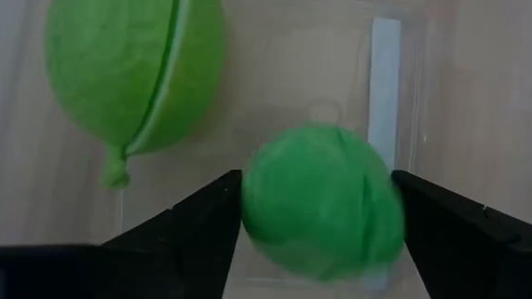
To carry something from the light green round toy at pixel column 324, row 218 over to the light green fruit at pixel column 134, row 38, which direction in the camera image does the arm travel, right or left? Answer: left
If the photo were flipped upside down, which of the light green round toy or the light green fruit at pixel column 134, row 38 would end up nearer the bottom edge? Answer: the light green fruit
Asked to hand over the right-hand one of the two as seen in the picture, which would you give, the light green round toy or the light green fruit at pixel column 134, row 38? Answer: the light green round toy
